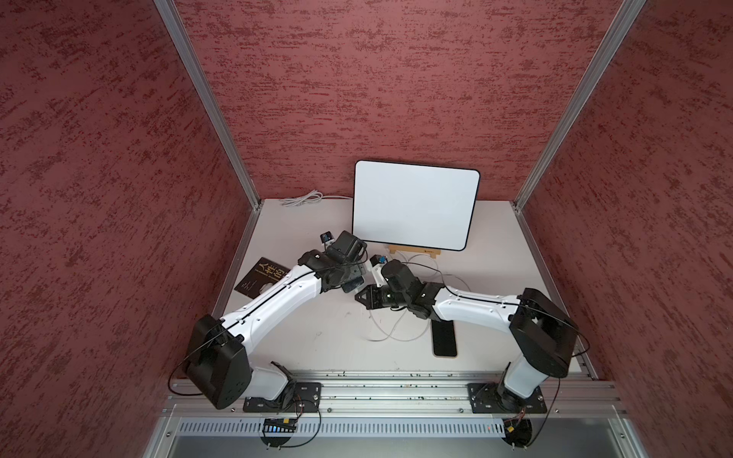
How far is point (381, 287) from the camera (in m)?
0.753
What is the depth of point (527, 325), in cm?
45.4
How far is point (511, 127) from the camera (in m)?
0.996
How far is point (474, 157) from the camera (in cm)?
110.1
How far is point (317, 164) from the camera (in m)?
1.120
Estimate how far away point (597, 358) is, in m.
0.832
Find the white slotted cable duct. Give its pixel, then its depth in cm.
(188, 427), 71.0 cm
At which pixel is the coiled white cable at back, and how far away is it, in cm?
(288, 202), 119.3 cm
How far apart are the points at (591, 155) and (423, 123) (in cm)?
54.0
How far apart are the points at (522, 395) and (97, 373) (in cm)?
89.5
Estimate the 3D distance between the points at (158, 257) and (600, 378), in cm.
129.0
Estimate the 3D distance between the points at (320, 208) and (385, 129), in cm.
45.4
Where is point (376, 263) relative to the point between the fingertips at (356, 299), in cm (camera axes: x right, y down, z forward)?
6.0, -11.1, -5.3
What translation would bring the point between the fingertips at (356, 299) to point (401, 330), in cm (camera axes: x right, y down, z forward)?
13.8, 11.4, 5.3
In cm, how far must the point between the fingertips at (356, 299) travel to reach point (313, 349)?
20.3
